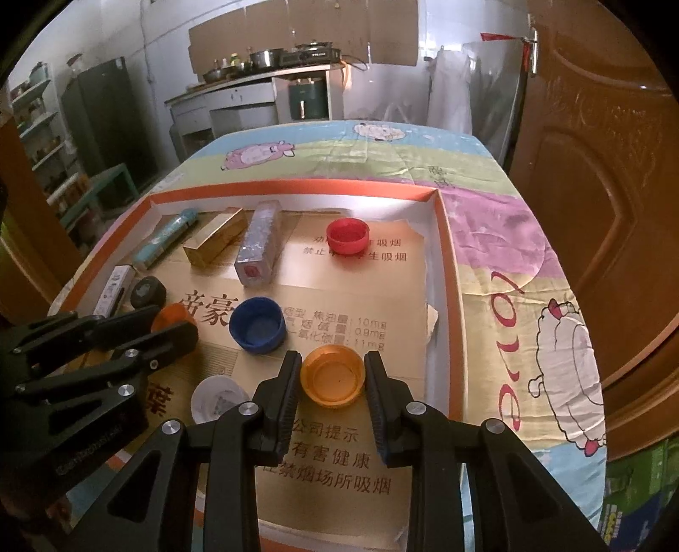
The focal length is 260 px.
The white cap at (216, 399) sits 0.113 meters from the camera.
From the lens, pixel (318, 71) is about 1.079 meters away.
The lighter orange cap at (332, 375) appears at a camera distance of 0.117 meters.
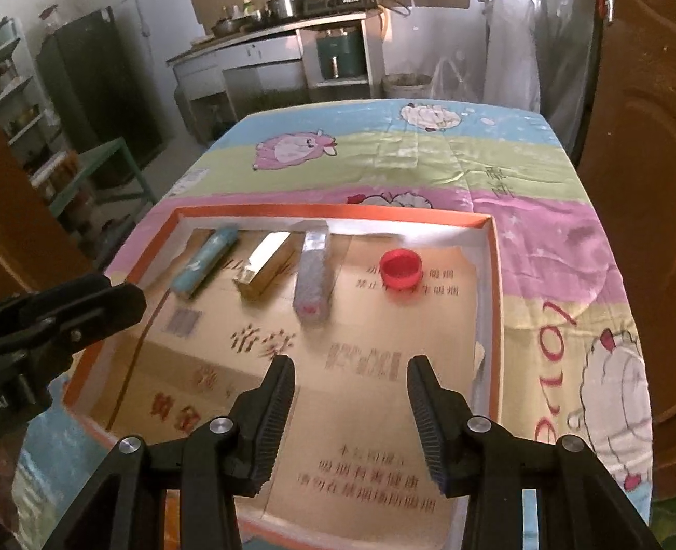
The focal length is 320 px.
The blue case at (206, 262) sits 0.262 meters from the camera.
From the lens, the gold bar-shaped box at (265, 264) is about 0.238 meters away.
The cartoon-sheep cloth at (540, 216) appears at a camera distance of 0.251 meters.
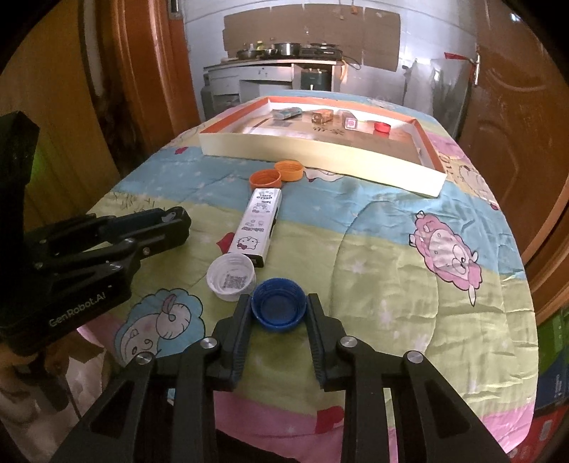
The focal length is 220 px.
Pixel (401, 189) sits 0.198 meters from the camera.
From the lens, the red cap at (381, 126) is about 0.302 meters away.
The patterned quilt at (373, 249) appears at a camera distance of 0.152 meters.
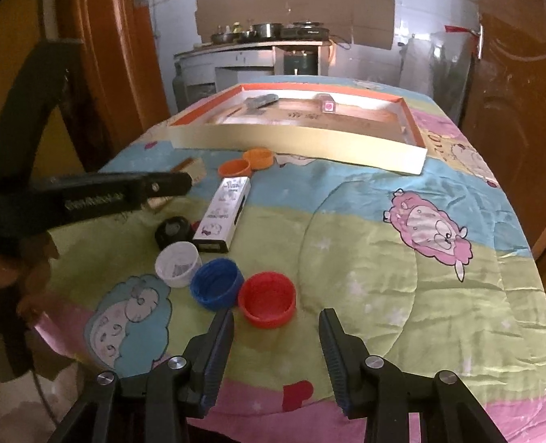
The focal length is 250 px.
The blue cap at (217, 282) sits 0.141 meters from the camera.
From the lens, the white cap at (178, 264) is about 0.158 meters away.
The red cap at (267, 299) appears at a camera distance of 0.131 meters.
